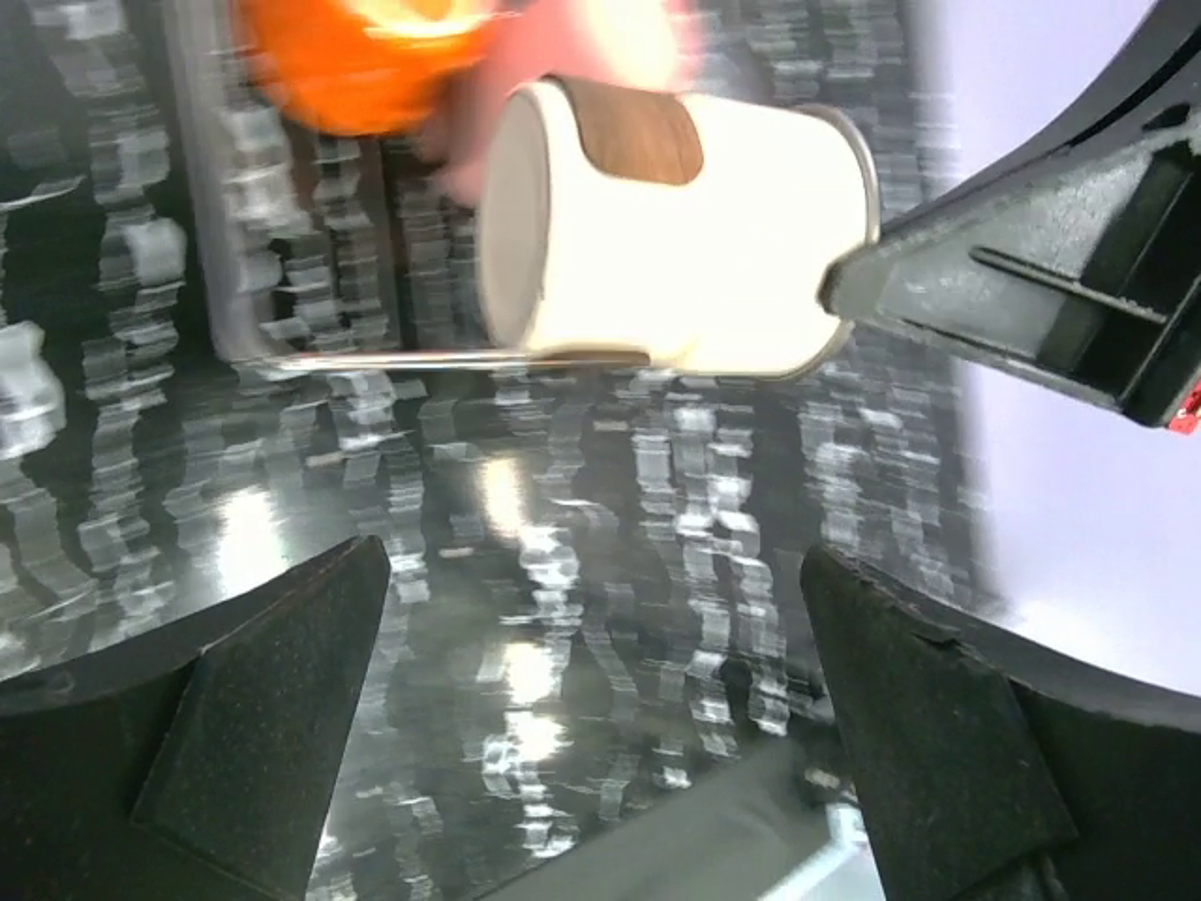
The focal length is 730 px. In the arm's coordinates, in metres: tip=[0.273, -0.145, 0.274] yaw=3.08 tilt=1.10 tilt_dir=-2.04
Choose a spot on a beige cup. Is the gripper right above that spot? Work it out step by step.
Beige cup: pixel (668, 229)
Where the gripper would land: (262, 532)
Error right in the image ≈ 0.016 m
Error up in the image ≈ 0.070 m
Image right, in the arm's axes = (cos(yaw), sin(yaw)) = (cos(3.08), sin(3.08)) = (-0.998, 0.062)
Image up, in the arm's axes = (-sin(yaw), cos(yaw)) = (-0.062, -0.998)
Move = error right × image right + error up × image up = 0.016 × (-0.998, 0.062) + 0.070 × (-0.062, -0.998) = (-0.020, -0.069) m
New position = tip + move = (0.273, -0.145) + (-0.020, -0.069) = (0.253, -0.214) m
Length of the move = √((-0.020)² + (-0.069)²) = 0.072 m
Lined up (within 0.02 m)? 0.072 ≥ 0.02, so no
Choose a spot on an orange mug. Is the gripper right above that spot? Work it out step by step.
Orange mug: pixel (351, 66)
Where the gripper would land: (262, 532)
Error right in the image ≈ 0.002 m
Error up in the image ≈ 0.194 m
Image right, in the arm's axes = (cos(yaw), sin(yaw)) = (cos(3.08), sin(3.08)) = (-0.998, 0.062)
Image up, in the arm's axes = (-sin(yaw), cos(yaw)) = (-0.062, -0.998)
Move = error right × image right + error up × image up = 0.002 × (-0.998, 0.062) + 0.194 × (-0.062, -0.998) = (-0.014, -0.193) m
New position = tip + move = (0.273, -0.145) + (-0.014, -0.193) = (0.259, -0.338) m
Length of the move = √((-0.014)² + (-0.193)²) = 0.194 m
Lined up (within 0.02 m)? 0.194 ≥ 0.02, so no
